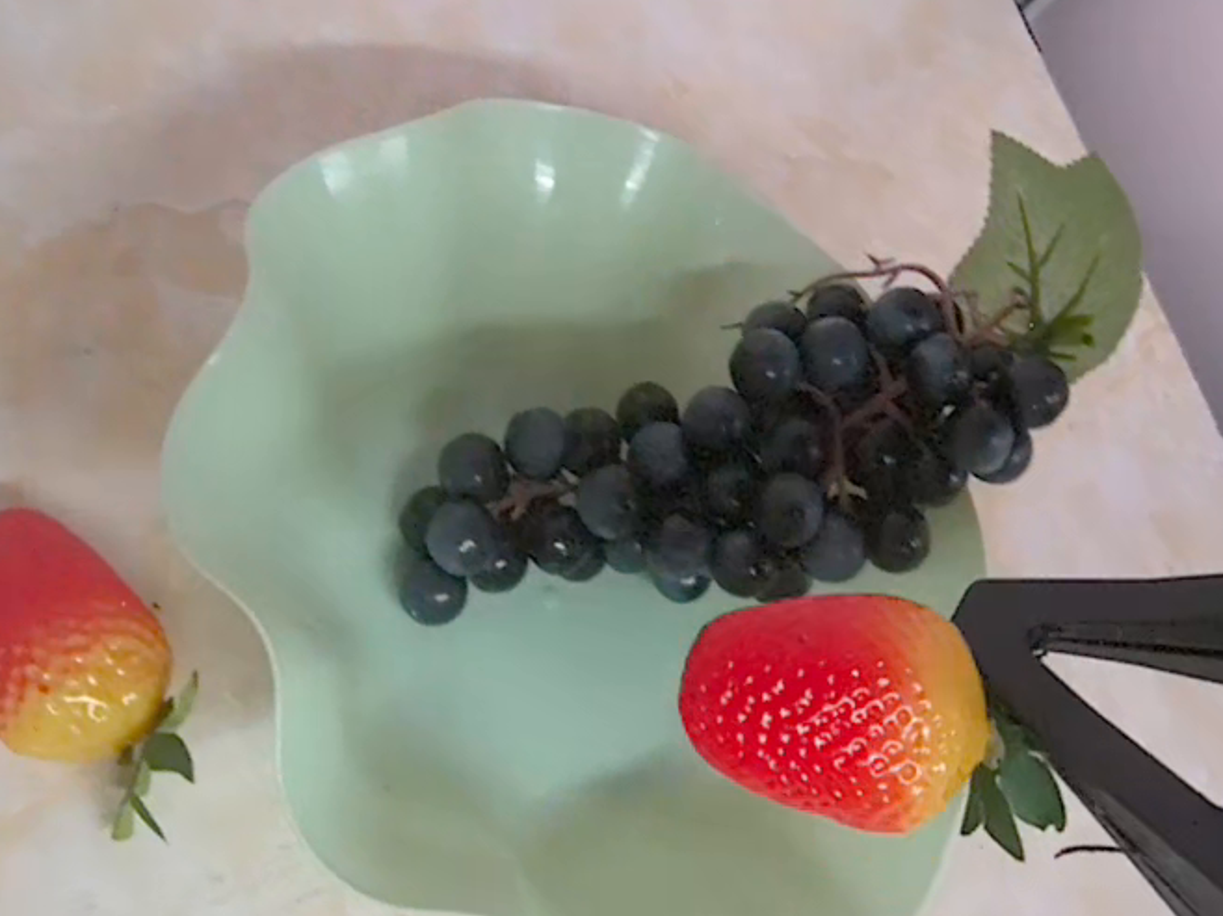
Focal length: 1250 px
**How much is the width of the red strawberry at (828, 701) in inches? Just the number.**
1.5

**length the red strawberry at (828, 701) please
Measure in inches. Just the number.**
2.2

**How far into the scene is the fruit bowl at (493, 259), counting from the camera in inches? Just the number.**
13.7

**Work out how far the red strawberry at (828, 701) is from the camera's viewpoint. Measure in inches. Just the number.**
8.8

